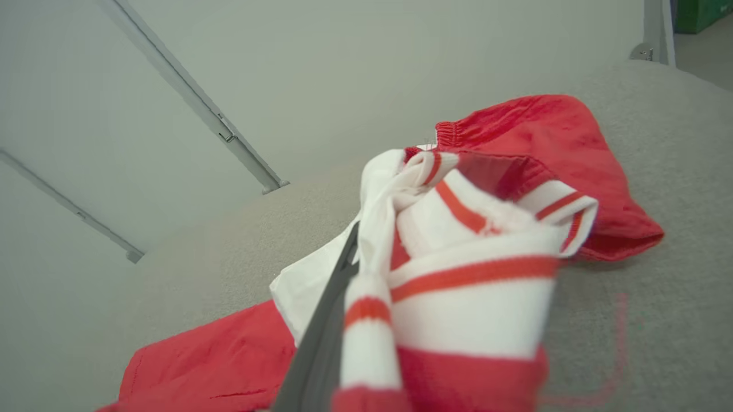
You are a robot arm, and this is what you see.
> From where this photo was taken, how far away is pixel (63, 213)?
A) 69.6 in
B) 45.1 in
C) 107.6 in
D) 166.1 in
B)
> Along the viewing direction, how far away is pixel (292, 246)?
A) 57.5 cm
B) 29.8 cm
B)
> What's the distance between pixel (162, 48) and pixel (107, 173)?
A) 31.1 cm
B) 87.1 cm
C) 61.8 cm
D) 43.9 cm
C)
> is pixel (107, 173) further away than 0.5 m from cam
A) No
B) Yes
B)
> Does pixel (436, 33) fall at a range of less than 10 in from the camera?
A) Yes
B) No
B)
